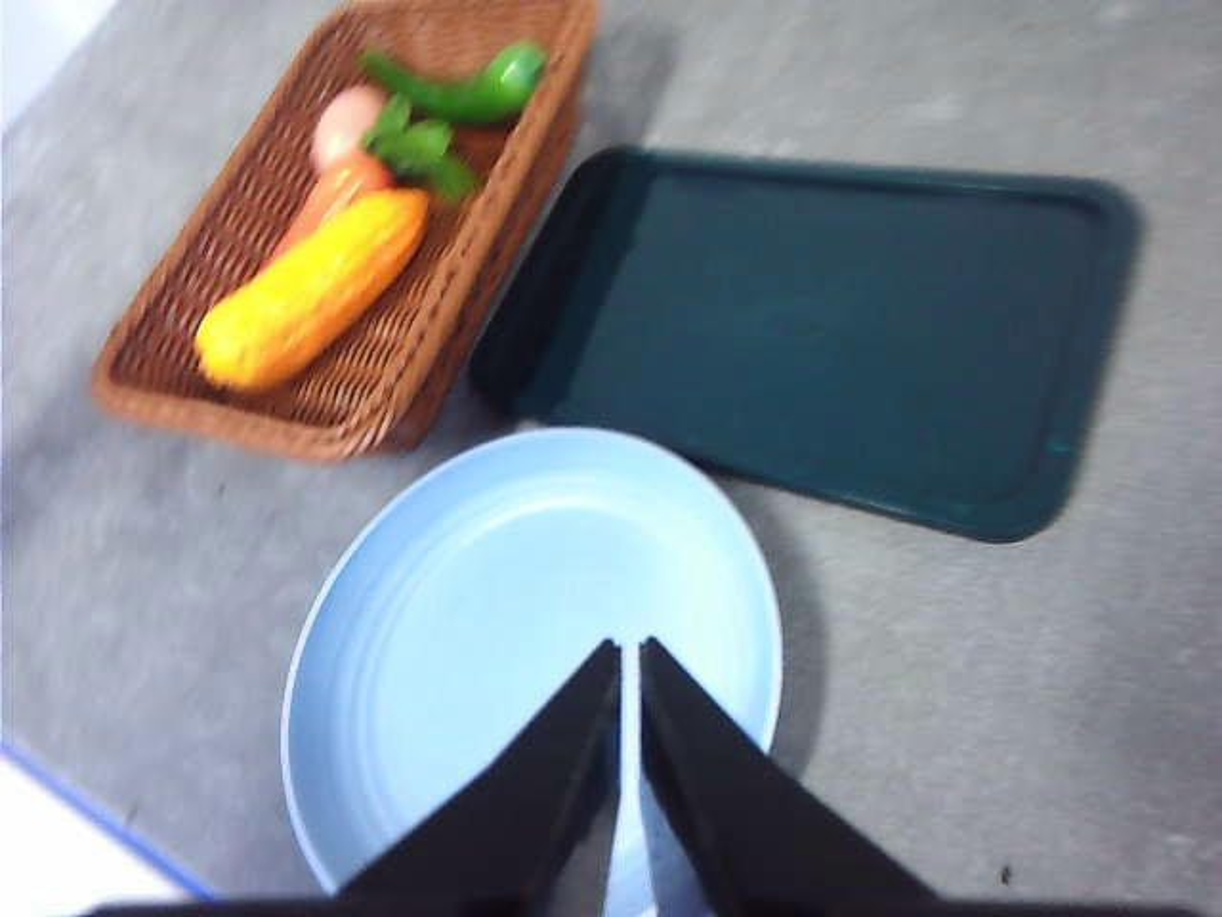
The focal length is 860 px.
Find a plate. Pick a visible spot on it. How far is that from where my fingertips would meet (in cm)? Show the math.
Where the fingertips would meet: pixel (633, 662), depth ≈ 12.3 cm
Plate: pixel (548, 543), depth ≈ 36.1 cm
Forward = object depth - fingertip depth = 36.1 - 12.3 = 23.8 cm
Right of the fingertips ≈ -3.3 cm
Down from the fingertips ≈ 0.7 cm
Distance = √(forward² + right² + down²) = √(23.8² + (-3.3)² + 0.7²) = 24.0 cm
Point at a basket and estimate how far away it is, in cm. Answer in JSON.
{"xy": [146, 367], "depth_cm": 43.4}
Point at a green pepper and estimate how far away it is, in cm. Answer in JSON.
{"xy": [489, 96], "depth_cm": 43.2}
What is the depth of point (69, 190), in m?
0.639
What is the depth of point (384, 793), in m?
0.331
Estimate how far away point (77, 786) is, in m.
0.386
